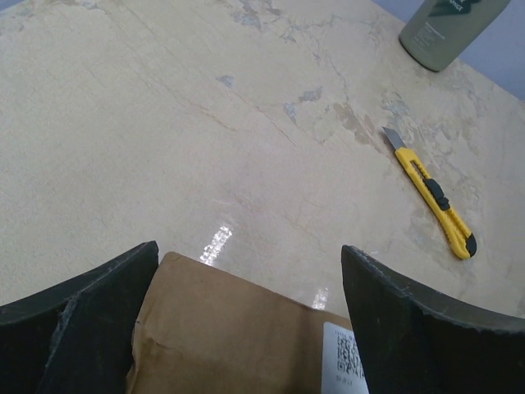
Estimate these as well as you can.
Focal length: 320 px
Which way does the blade travel if it's shoved outward, away from the photo's middle, right or left?
right
Sorting the image centre and the blade by x descending, which comes first, the centre or the object?
the object
